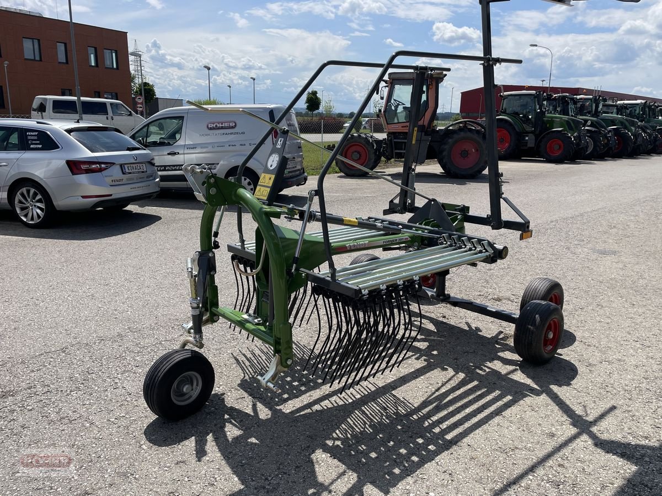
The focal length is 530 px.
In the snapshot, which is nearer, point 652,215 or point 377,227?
point 377,227

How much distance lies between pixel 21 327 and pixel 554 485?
400cm

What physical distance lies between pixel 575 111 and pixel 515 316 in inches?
945

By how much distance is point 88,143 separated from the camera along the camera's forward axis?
8.05 metres

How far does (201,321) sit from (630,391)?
280 centimetres

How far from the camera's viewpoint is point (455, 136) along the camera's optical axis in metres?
15.6

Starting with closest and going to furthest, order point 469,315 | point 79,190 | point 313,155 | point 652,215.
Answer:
1. point 469,315
2. point 79,190
3. point 652,215
4. point 313,155

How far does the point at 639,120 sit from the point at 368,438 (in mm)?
35959

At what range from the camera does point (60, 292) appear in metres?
5.11

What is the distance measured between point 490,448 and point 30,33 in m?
43.9

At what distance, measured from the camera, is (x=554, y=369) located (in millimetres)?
3809

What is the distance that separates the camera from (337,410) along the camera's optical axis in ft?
10.6

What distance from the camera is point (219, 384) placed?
346 cm

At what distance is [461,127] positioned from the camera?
15.8m

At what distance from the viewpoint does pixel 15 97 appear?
36375 mm

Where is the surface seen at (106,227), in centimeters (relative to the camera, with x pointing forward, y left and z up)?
(805, 340, 31)

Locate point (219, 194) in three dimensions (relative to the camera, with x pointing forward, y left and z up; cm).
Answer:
(315, 66, 32)

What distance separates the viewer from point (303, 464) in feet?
8.84

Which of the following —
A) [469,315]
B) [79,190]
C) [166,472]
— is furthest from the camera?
[79,190]

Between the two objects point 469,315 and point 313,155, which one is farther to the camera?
point 313,155

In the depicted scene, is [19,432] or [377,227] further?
[377,227]

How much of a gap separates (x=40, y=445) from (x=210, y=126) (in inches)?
323

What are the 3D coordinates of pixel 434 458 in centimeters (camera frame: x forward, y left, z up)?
(277, -54, -109)
